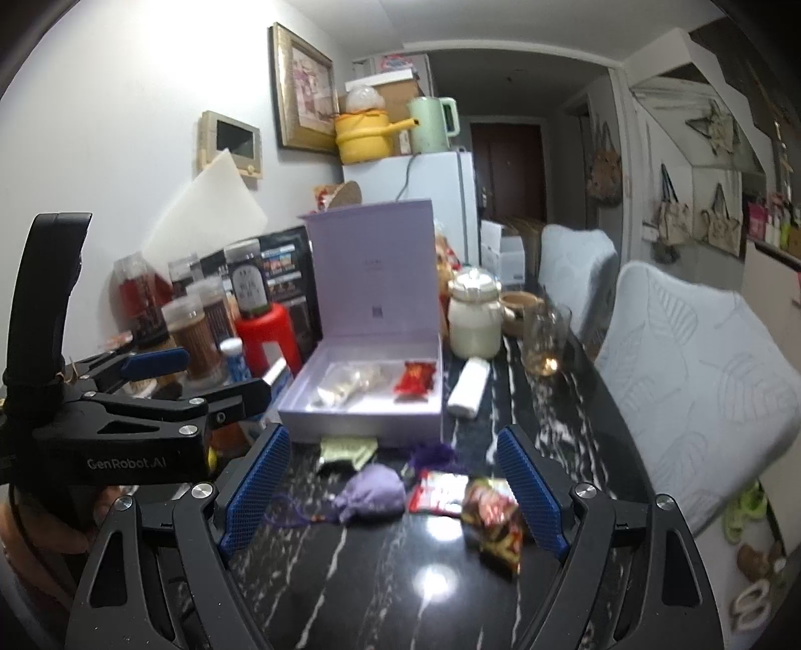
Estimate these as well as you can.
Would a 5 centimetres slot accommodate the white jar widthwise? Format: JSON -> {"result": false}
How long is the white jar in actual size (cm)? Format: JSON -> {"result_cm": 15.8}
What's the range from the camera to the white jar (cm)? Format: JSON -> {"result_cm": 50.6}
